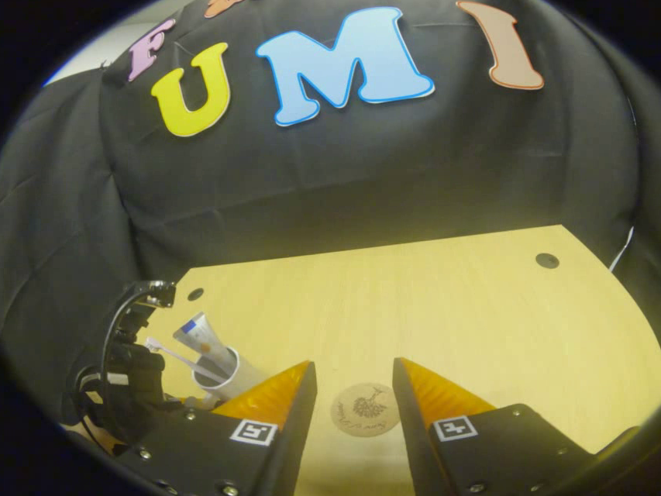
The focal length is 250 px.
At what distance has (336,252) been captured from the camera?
645 millimetres

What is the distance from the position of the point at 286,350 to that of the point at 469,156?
0.564 meters

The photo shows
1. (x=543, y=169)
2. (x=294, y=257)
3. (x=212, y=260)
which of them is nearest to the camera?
(x=543, y=169)

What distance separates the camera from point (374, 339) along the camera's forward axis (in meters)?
0.362

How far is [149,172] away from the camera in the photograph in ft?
2.206

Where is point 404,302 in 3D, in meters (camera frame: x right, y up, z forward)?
(0.130, -0.110, 0.419)

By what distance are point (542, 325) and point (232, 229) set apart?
810 mm

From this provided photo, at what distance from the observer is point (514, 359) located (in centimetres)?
24.1

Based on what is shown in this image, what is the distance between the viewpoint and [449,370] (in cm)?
27.1

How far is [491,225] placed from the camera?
51.9cm

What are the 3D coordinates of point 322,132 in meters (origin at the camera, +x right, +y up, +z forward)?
(-0.022, 0.295, 0.510)

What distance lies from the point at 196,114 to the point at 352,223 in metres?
0.597

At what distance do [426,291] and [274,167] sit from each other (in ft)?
1.579

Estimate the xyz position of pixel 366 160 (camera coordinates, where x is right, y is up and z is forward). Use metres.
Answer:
(0.076, 0.221, 0.517)

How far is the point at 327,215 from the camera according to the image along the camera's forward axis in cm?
62.4

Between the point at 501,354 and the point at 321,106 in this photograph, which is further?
the point at 321,106

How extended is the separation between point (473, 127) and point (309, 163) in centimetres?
38.2

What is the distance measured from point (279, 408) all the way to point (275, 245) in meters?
0.654

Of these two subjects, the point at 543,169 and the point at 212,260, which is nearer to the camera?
the point at 543,169

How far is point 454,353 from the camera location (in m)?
0.293

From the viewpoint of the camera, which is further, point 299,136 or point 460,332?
point 299,136

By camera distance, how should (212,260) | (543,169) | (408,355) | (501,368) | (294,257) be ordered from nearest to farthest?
(501,368), (408,355), (543,169), (294,257), (212,260)

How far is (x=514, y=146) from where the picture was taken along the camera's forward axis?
0.391m
